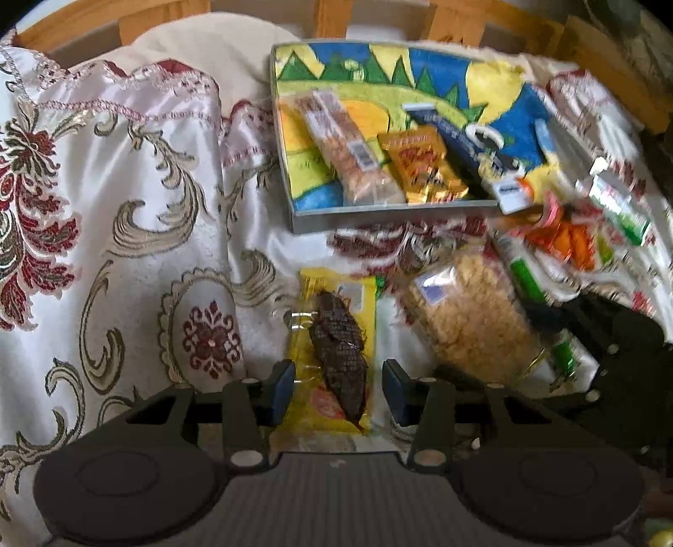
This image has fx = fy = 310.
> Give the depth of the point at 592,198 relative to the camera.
8.7 inches
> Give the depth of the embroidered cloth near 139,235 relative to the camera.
6.1 inches
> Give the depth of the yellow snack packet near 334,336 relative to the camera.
7.0 inches
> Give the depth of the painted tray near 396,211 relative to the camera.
9.1 inches
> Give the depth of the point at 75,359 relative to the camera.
5.0 inches
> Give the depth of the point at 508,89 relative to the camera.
13.2 inches
